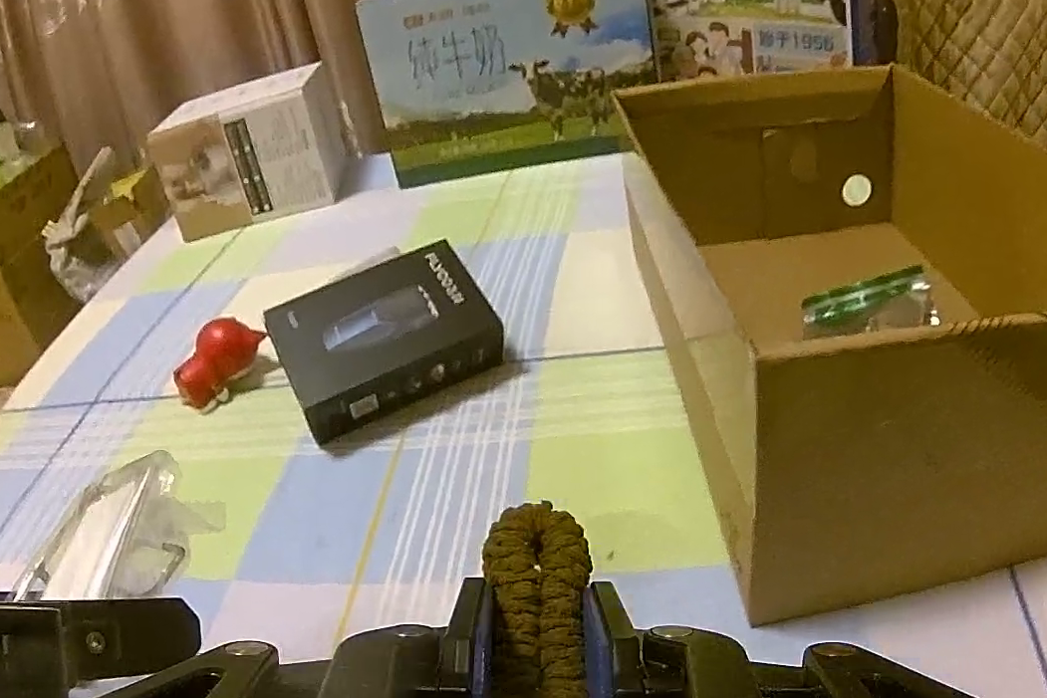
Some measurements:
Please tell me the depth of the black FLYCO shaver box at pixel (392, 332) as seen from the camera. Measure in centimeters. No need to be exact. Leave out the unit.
42
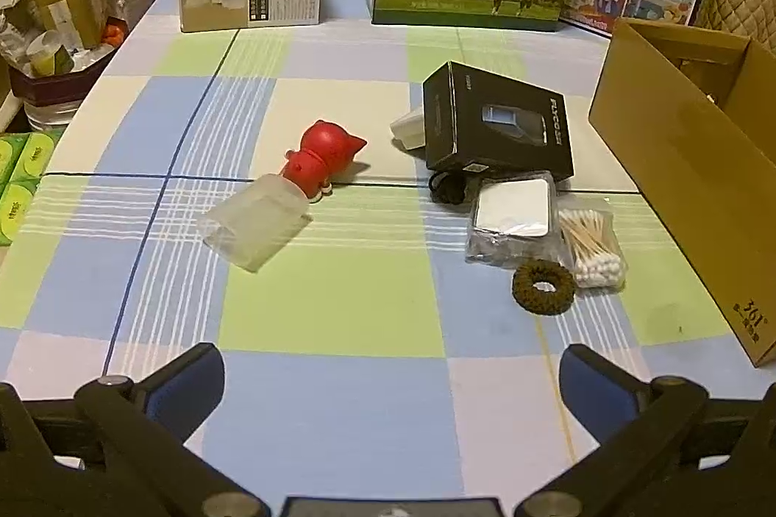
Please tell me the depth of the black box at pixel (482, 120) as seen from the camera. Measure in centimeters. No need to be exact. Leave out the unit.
42
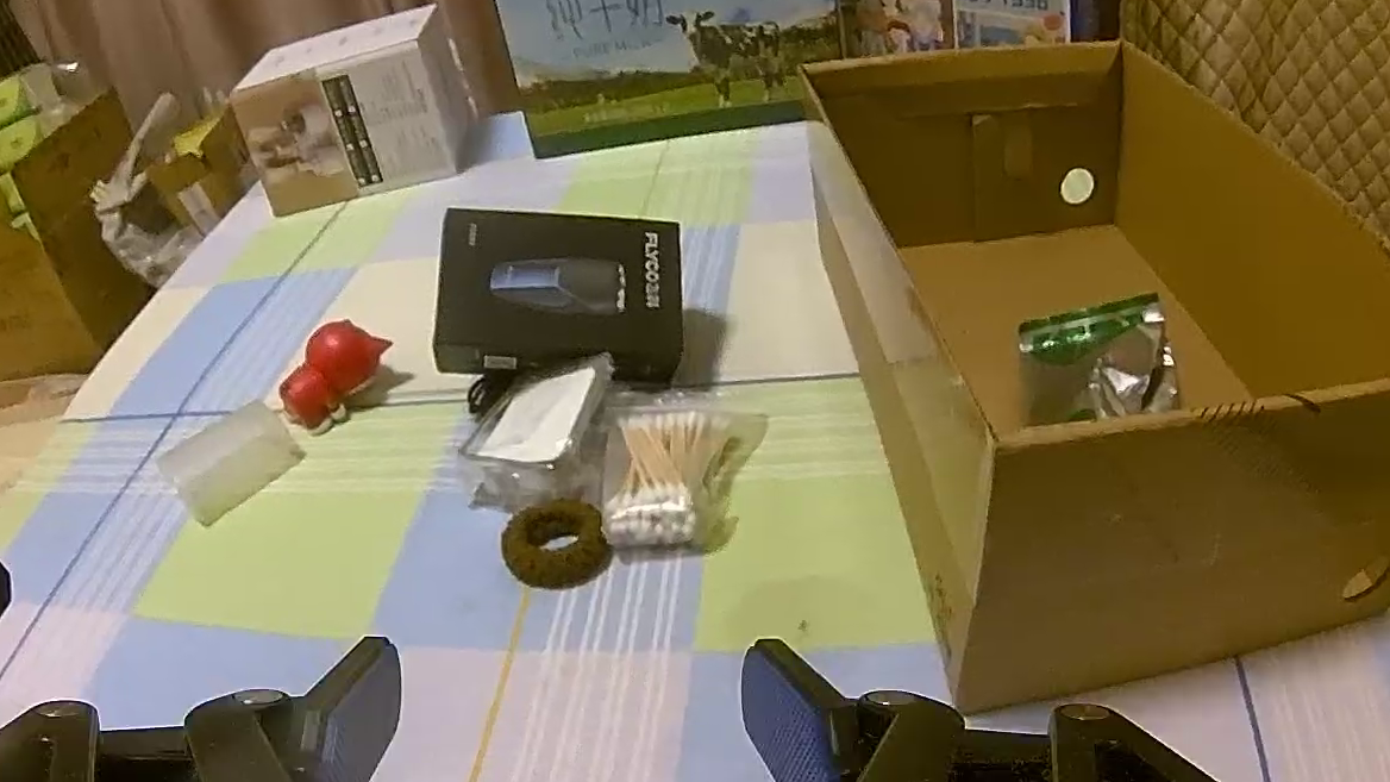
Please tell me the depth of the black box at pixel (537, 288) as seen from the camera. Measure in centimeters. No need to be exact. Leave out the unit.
44
